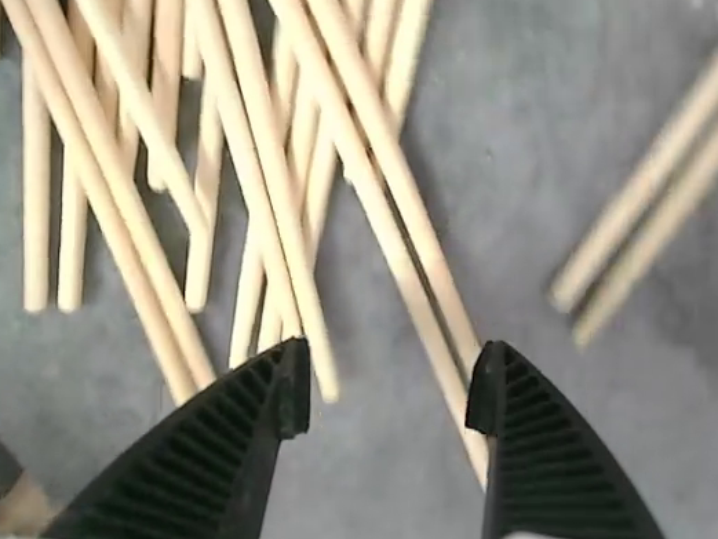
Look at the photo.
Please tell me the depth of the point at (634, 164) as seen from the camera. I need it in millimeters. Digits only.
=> 150
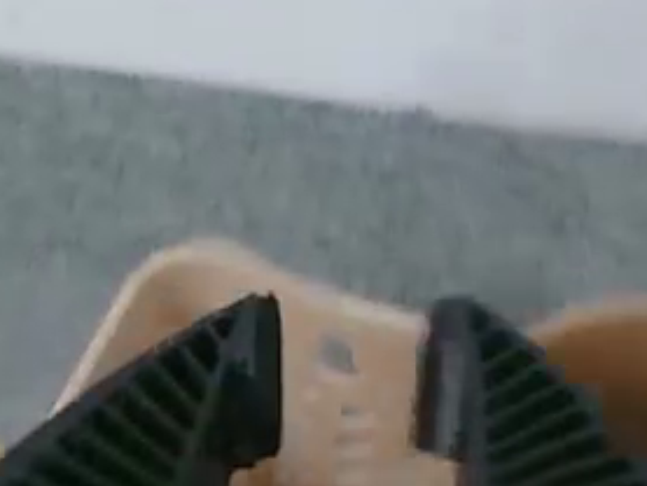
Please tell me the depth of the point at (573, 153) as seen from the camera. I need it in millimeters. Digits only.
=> 430
